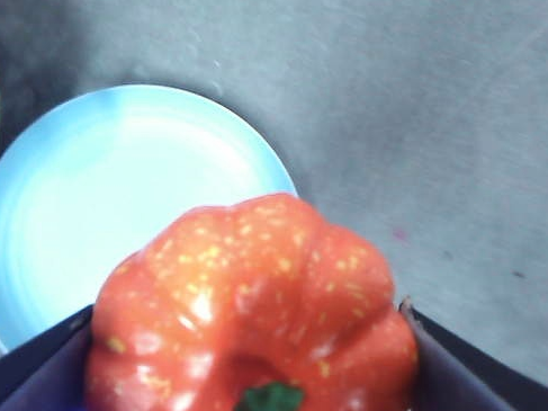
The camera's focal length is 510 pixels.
In this image, the depth of the spot at pixel (403, 266) is roughly 0.357 meters.
The spot at pixel (83, 34) has a depth from the camera of 0.341 meters.
In this image, the depth of the spot at pixel (337, 238) is roughly 0.116 meters.
In this photo, of the spot at pixel (20, 149) and the spot at pixel (48, 373), the one closer to the camera is the spot at pixel (48, 373).
Along the camera's viewing axis, the spot at pixel (376, 80) is 0.371 meters out.
The scene depth at the spot at pixel (323, 246) is 0.112 meters.
